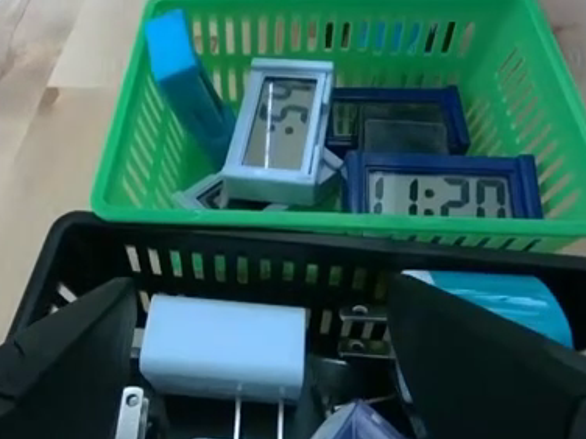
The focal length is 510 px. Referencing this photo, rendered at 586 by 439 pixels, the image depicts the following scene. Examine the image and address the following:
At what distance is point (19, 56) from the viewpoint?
262mm

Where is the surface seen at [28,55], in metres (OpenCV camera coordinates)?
(-0.148, -0.093, 0.263)

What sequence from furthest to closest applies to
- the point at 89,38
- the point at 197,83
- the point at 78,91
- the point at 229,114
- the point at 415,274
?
the point at 89,38
the point at 78,91
the point at 229,114
the point at 197,83
the point at 415,274

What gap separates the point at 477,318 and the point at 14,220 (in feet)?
0.623

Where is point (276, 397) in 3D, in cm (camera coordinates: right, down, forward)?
(-0.5, 5.2, 15.0)

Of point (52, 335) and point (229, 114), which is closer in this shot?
point (52, 335)

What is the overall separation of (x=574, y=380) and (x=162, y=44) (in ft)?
0.518

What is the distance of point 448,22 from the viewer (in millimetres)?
215

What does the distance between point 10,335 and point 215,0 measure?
0.490 feet

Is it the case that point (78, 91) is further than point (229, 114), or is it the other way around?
point (78, 91)

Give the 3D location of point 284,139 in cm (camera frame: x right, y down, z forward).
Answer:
(-0.4, -3.1, 19.4)

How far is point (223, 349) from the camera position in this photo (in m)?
0.140

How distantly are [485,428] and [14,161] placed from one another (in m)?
0.221

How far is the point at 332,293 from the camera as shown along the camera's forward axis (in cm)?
15.8

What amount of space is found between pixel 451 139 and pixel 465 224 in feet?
0.258

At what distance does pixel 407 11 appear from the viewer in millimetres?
211

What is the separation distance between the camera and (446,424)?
89 millimetres

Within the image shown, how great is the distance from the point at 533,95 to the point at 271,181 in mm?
96

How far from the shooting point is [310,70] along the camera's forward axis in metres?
0.208

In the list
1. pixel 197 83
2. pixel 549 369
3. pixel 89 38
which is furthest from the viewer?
pixel 89 38

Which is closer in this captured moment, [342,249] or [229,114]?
[342,249]

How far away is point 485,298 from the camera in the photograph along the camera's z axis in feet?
0.436

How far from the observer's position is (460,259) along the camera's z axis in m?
0.144
